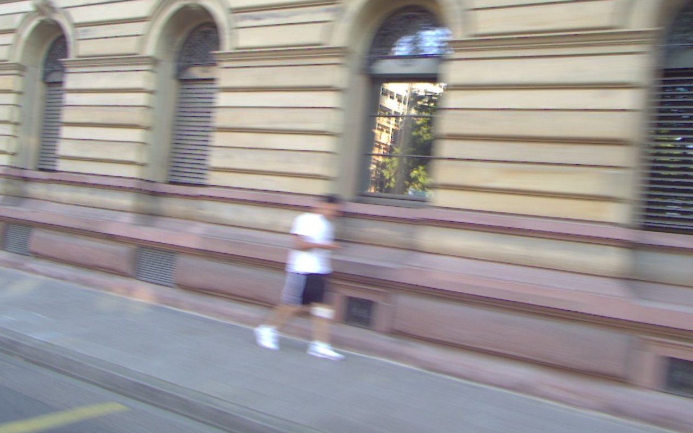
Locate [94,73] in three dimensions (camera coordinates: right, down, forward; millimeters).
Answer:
(-4090, -2243, 9390)

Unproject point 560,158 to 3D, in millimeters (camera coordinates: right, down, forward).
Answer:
(2197, -567, 5523)

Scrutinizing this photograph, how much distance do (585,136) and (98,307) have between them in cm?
642

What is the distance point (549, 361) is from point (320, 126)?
3.82 metres

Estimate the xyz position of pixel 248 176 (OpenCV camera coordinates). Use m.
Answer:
(-1.31, -0.52, 7.57)

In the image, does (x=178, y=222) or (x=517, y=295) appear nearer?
(x=517, y=295)

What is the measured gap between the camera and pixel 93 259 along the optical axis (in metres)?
8.71

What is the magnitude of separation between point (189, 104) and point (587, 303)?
666 cm

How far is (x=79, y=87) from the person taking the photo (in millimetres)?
9432

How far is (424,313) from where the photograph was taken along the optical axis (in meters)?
5.85

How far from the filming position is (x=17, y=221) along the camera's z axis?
9.80 meters

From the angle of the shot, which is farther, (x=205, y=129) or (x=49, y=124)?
(x=49, y=124)

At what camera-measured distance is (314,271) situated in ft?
19.5

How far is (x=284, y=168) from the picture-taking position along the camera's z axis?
23.6 feet

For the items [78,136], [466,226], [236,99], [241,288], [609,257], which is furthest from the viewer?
[78,136]

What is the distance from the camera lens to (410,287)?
6032mm

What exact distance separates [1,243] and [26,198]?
930 mm

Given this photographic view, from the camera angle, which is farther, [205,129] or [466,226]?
[205,129]

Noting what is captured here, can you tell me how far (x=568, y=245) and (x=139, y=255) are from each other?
615 cm

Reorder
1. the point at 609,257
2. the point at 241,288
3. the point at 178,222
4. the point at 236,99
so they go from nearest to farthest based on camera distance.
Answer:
the point at 609,257 → the point at 241,288 → the point at 236,99 → the point at 178,222

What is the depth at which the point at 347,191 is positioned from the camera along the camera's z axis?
23.5 feet

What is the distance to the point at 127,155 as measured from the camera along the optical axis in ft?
28.6

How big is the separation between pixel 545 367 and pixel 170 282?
5321 mm
